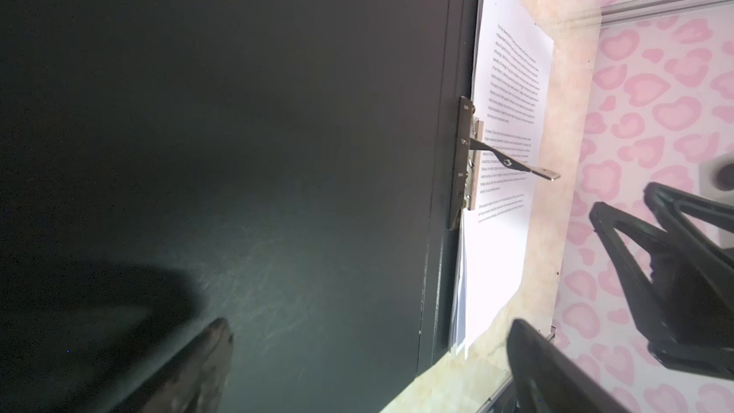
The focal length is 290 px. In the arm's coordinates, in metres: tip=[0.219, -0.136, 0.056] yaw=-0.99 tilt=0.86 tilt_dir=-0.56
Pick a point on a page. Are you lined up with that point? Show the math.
Page: at (513, 54)
Going straight down, the gripper lands at: (286, 284)
Error right in the picture: about 0.257 m
Error up in the picture: about 0.131 m
Picture right, in the arm's axes = (cos(yaw), sin(yaw)) = (cos(-0.99), sin(-0.99)) = (0.549, -0.836)
Picture up, in the arm's axes = (-sin(yaw), cos(yaw)) = (0.836, 0.549)
Move = error right * picture right + error up * picture up = 0.257 * (0.549, -0.836) + 0.131 * (0.836, 0.549) = (0.251, -0.143) m
New position = tip + move = (0.219, -0.136) + (0.251, -0.143) = (0.470, -0.279) m
Distance to move = sqrt(0.251^2 + (-0.143)^2) = 0.289 m
Lined up (within 0.02 m)? 0.289 >= 0.02, so no
